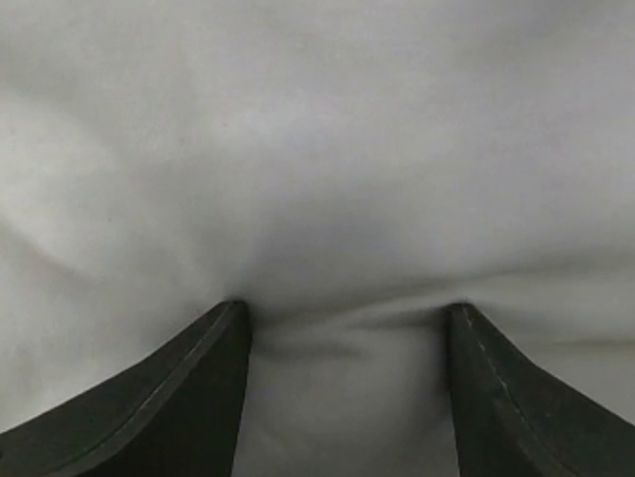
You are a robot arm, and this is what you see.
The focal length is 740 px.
Given the surface at 568,391 and the surface at 185,16, the farther one from the lens is the surface at 185,16.
From the lens, the surface at 515,470 is about 7.8 centimetres away.
Relative to the camera, the surface at 381,106 sits at a depth of 13.4 centimetres.
The distance between the lens and the surface at 283,364 is 15.2 centimetres.
The photo places the surface at 496,87 at a depth of 13.5 centimetres.
From the lens, the surface at 415,70 is about 13.3 centimetres away.
